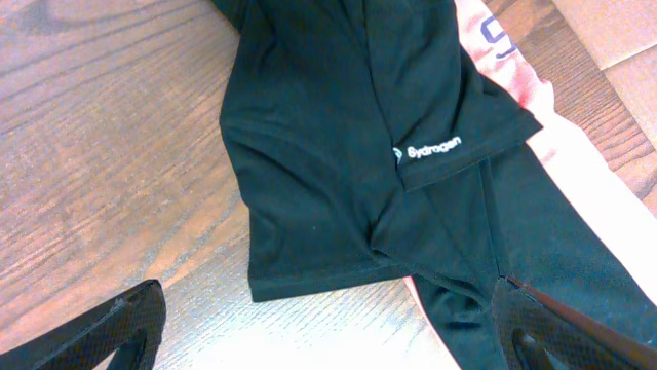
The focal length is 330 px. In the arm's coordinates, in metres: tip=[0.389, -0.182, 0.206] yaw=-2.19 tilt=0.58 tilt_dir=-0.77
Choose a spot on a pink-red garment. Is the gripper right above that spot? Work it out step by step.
Pink-red garment: pixel (619, 219)
Going straight down, the gripper lands at: (303, 255)
Offset right in the image ~ 0.318 m
Offset up in the image ~ 0.035 m
Image right, in the arm's axes = (cos(yaw), sin(yaw)) = (cos(-2.19), sin(-2.19)) = (-0.580, -0.814)
Image up, in the arm's axes = (-sin(yaw), cos(yaw)) = (0.814, -0.580)
Move = offset right * image right + offset up * image up = 0.318 * (-0.580, -0.814) + 0.035 * (0.814, -0.580) = (-0.156, -0.279) m
Target = tip + move = (0.389, -0.182) + (-0.156, -0.279) = (0.233, -0.461) m
Distance to move = sqrt((-0.156)**2 + (-0.279)**2) = 0.320 m
Lined up (within 0.02 m)? 0.320 >= 0.02, so no
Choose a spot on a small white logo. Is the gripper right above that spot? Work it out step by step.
Small white logo: pixel (416, 153)
Going straight down, the gripper lands at: (303, 255)
Offset right in the image ~ 0.099 m
Offset up in the image ~ 0.092 m
Image right, in the arm's axes = (cos(yaw), sin(yaw)) = (cos(-2.19), sin(-2.19)) = (-0.580, -0.814)
Image up, in the arm's axes = (-sin(yaw), cos(yaw)) = (0.814, -0.580)
Move = offset right * image right + offset up * image up = 0.099 * (-0.580, -0.814) + 0.092 * (0.814, -0.580) = (0.017, -0.134) m
Target = tip + move = (0.389, -0.182) + (0.017, -0.134) = (0.406, -0.316) m
Distance to move = sqrt(0.017**2 + (-0.134)**2) = 0.135 m
Lined up (within 0.02 m)? 0.135 >= 0.02, so no
